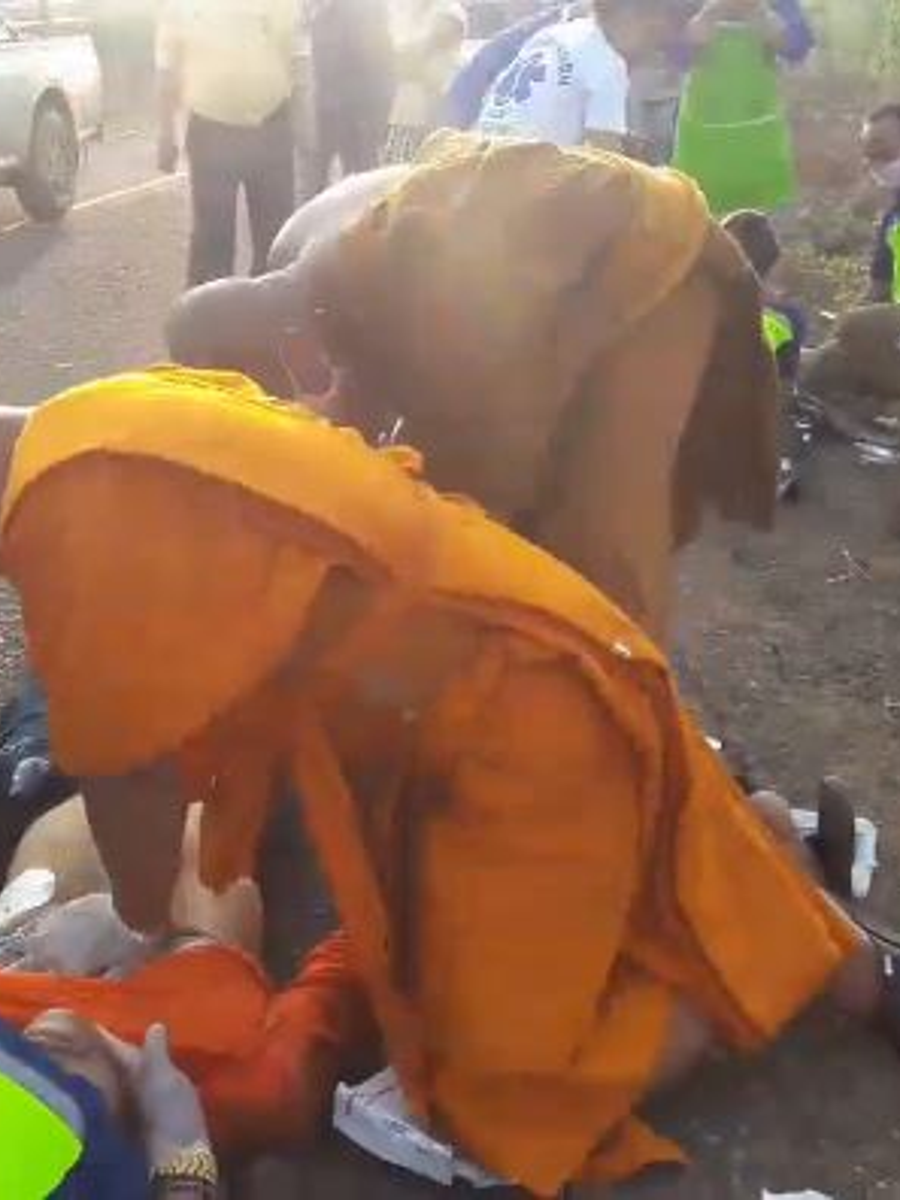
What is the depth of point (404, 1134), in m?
2.043
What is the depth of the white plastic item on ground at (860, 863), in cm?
262.5
